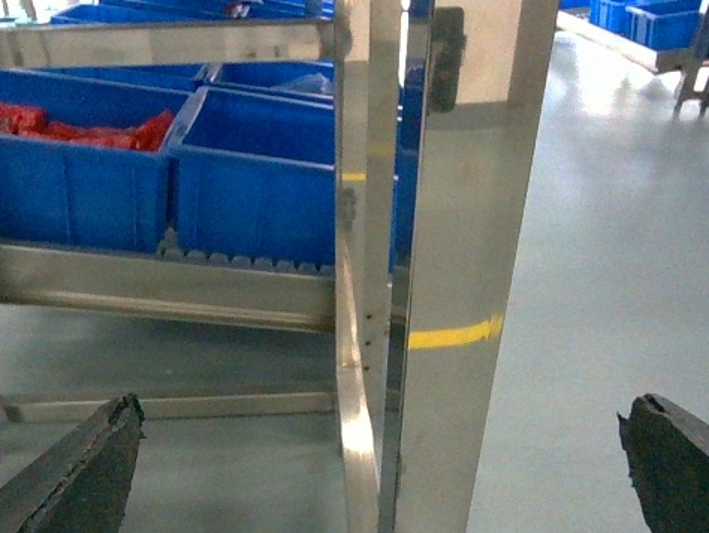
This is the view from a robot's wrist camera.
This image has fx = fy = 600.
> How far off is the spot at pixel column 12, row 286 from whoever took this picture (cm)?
88.8
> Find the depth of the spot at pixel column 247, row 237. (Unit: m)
0.952
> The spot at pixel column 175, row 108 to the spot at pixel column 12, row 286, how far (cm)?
45.9
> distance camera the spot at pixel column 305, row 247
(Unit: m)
0.973
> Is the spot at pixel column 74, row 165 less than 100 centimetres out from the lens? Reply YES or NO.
YES.
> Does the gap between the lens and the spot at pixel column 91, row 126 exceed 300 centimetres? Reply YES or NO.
NO.
